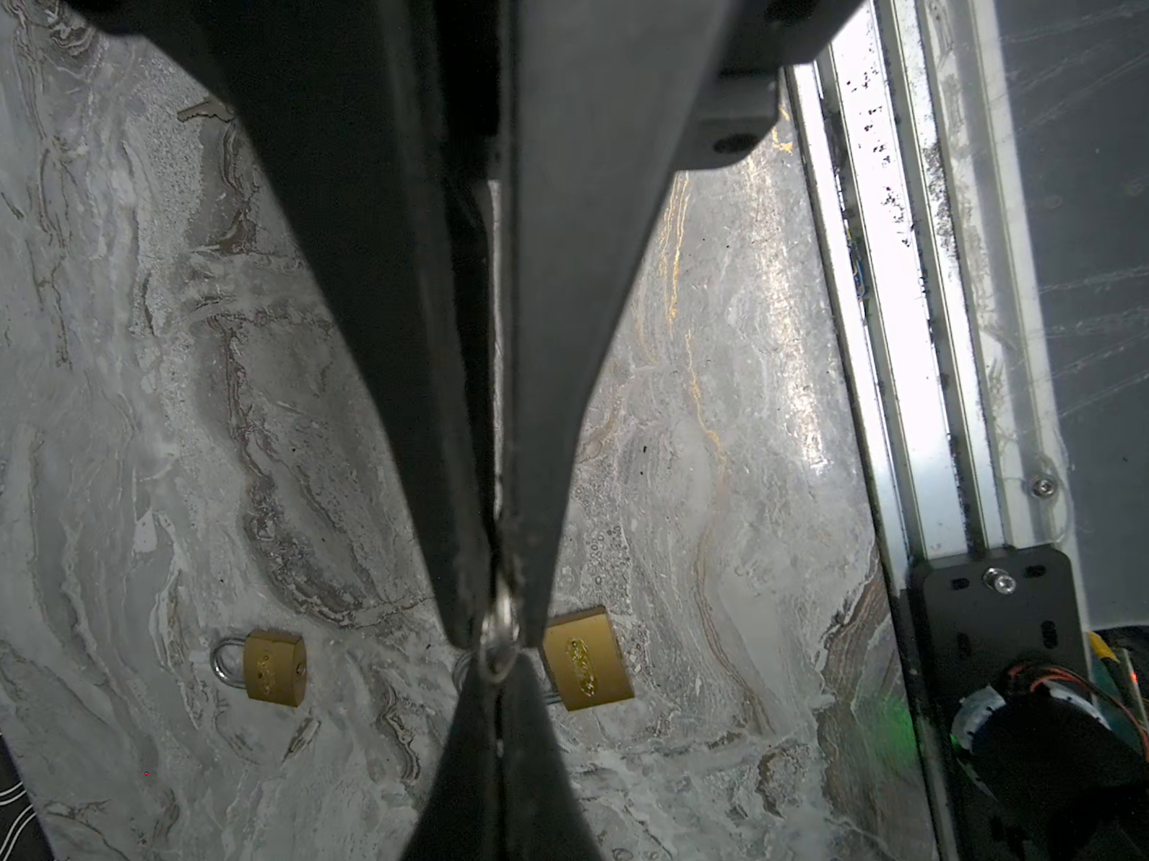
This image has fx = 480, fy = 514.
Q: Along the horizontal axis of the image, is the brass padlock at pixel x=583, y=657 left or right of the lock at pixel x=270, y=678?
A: right
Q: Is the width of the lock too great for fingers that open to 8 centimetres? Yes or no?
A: No.
